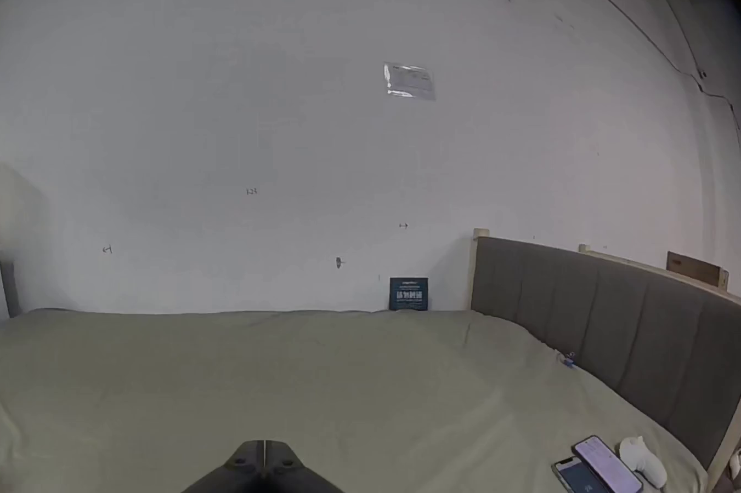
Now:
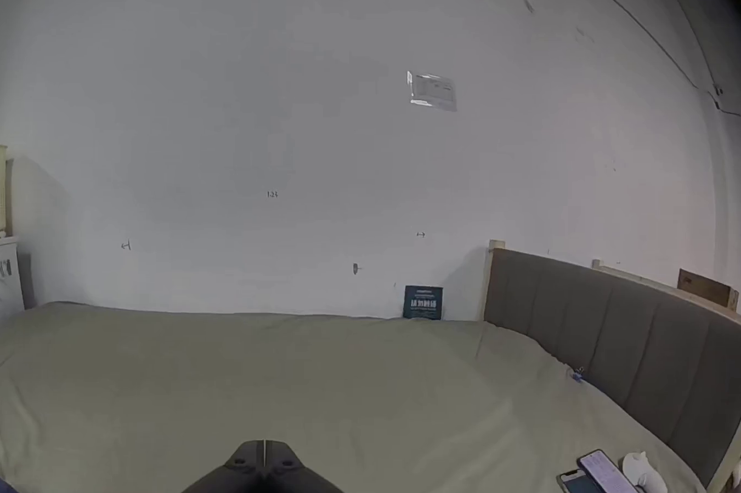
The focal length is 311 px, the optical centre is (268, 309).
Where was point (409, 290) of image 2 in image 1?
[394, 281]
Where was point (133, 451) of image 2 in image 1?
[117, 455]
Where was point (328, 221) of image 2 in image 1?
[310, 216]
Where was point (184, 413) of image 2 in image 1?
[168, 415]
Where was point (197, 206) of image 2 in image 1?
[178, 206]
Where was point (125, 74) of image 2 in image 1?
[103, 77]
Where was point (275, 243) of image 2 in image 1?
[257, 240]
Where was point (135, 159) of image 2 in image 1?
[114, 162]
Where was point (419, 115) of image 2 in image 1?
[398, 107]
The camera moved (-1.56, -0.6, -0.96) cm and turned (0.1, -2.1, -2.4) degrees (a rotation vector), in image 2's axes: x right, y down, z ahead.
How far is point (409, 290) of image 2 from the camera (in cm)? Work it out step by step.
Same point in image 1: (394, 281)
Lens distortion: too large to triangulate
Estimated depth ≈ 120.6 cm
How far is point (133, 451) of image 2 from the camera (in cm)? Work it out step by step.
Same point in image 1: (117, 455)
Lens distortion: too large to triangulate
Estimated depth ≈ 43.3 cm
